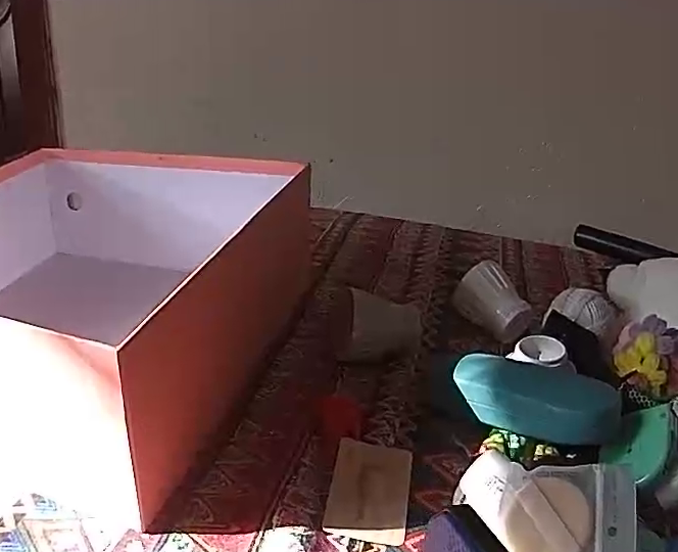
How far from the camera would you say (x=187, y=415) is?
13.66 inches

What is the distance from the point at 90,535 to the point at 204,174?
321mm

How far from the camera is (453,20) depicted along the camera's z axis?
70.4 centimetres

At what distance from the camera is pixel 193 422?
0.359 metres

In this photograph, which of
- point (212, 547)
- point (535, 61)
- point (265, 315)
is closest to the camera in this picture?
point (212, 547)

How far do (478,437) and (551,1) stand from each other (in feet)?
1.670

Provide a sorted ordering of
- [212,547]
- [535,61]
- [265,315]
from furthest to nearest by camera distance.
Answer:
1. [535,61]
2. [265,315]
3. [212,547]

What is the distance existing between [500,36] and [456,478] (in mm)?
525

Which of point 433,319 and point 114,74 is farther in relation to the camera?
point 114,74

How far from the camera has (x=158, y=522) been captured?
32.7 centimetres

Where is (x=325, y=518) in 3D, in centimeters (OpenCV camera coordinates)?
(-0.3, 13.6, 34.2)

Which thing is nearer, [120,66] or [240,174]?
[240,174]

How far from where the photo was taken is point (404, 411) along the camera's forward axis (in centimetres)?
44.0

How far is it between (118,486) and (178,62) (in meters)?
0.661

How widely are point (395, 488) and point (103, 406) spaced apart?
0.185 m

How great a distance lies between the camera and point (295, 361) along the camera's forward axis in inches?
18.98

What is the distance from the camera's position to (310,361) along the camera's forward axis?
0.485 m

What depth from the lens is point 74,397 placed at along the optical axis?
0.943 feet

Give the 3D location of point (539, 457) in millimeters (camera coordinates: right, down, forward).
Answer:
(138, 113, 392)

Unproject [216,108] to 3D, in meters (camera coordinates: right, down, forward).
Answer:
(-0.159, -0.230, 0.834)

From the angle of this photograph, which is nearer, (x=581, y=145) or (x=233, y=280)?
(x=233, y=280)

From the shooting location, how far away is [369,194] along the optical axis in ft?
2.707

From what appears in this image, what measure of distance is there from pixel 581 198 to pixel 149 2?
61.9 centimetres
